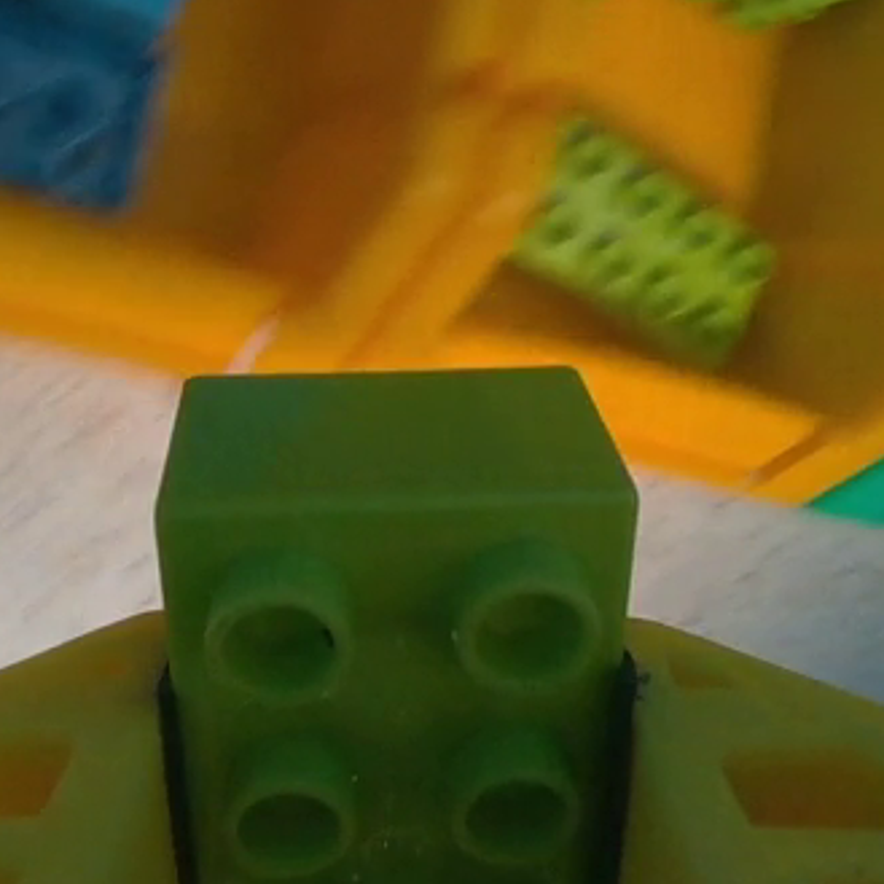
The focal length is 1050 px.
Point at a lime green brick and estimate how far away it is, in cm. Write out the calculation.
Pixel: (393, 549)
Edges: (170, 658), (622, 648)
Span in pixels = √((622 - 170)² + (658 - 648)²) = 452 px
Actual span ≈ 3.2 cm
Depth = focal length · actual span / span in pixels = 1050 · 3.2 / 452 = 7.4 cm
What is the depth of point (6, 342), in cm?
20.5
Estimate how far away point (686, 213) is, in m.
0.233
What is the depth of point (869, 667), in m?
0.291
